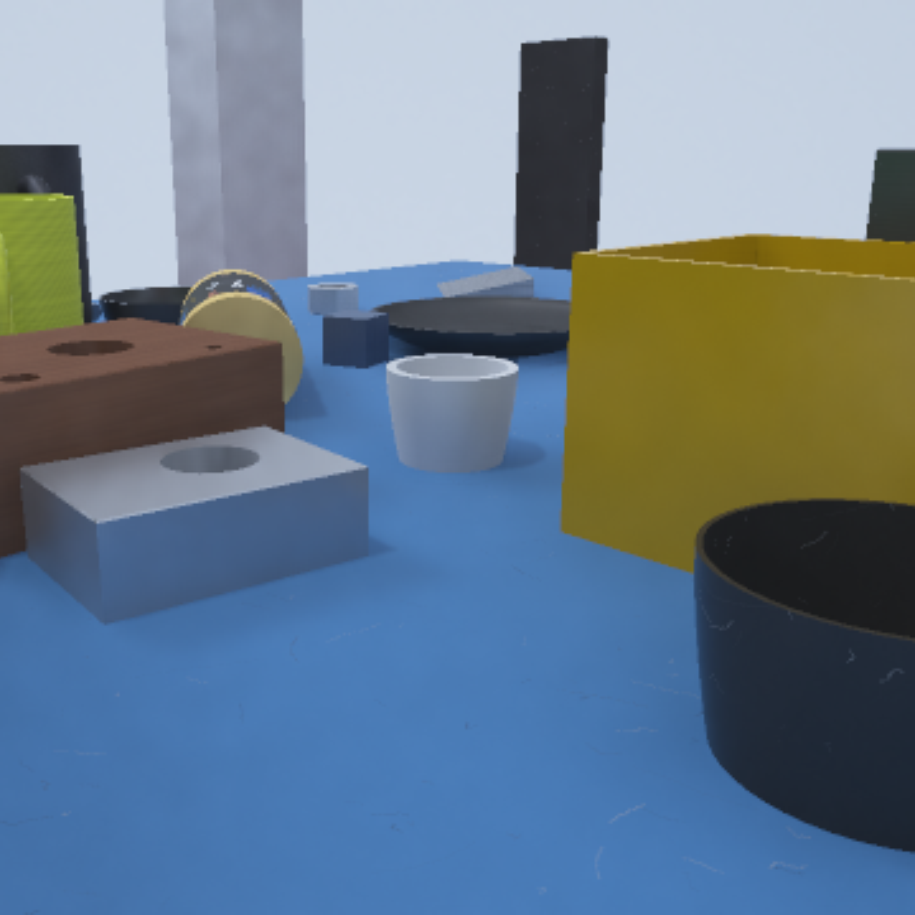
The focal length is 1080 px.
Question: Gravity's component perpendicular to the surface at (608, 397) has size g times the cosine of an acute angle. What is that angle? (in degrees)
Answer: 90 deg

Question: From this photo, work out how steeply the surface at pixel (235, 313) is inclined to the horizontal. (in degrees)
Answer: 90 deg

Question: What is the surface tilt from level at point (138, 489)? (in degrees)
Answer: 0 deg

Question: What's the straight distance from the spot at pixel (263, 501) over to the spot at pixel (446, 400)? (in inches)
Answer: 4 in

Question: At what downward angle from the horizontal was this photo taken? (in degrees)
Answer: 16 deg

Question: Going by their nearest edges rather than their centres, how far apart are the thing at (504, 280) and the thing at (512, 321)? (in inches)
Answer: 5 in

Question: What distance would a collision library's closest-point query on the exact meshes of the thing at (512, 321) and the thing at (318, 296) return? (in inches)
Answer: 3 in

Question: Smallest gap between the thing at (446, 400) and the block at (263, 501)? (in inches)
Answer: 2 in

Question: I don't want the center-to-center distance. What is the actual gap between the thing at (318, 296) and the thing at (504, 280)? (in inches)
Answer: 3 in

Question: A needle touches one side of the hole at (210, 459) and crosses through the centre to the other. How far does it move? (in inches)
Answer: 1 in

